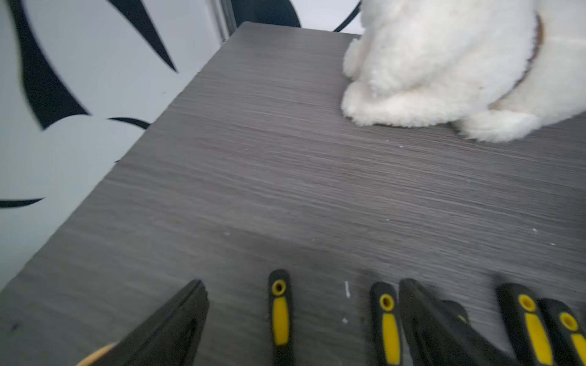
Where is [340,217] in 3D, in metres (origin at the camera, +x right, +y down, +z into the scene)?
(0.035, 0.032, 0.171)

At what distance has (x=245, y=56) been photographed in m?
0.33

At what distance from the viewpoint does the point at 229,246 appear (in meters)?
0.16

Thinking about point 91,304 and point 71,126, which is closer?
point 91,304

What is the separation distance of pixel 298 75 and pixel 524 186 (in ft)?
0.89

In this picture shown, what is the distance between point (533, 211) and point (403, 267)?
0.13 metres

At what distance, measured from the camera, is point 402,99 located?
176 mm

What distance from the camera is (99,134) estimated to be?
25.3 cm

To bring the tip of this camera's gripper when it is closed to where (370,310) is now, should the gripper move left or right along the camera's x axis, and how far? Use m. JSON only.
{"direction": "right", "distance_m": 0.047}

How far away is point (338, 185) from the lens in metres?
0.19

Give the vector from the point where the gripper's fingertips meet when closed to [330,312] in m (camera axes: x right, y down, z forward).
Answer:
(0.021, 0.034, 0.039)

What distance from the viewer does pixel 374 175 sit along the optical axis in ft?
0.63

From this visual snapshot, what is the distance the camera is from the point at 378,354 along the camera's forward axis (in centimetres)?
11.4

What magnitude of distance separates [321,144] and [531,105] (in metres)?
0.18

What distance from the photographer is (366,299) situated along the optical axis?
0.14m

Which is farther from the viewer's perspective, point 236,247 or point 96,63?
point 96,63

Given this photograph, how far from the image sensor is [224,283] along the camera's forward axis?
14.5 centimetres

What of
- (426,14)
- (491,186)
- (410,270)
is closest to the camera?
(426,14)

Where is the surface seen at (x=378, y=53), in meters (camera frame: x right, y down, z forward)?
(0.056, -0.081, 0.143)

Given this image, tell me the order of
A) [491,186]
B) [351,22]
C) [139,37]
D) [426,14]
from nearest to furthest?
1. [426,14]
2. [491,186]
3. [139,37]
4. [351,22]

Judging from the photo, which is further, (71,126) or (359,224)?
(71,126)

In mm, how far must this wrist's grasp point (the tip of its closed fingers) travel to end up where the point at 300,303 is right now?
51

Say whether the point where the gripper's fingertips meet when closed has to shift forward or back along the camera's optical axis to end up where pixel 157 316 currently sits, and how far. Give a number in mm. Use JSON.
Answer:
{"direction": "back", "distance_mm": 25}

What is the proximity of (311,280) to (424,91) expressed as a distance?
0.17 meters

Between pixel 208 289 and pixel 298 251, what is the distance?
68 millimetres

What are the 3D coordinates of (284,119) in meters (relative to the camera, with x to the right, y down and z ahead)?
(-0.016, -0.063, 0.241)

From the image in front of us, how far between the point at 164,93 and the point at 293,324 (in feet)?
1.17
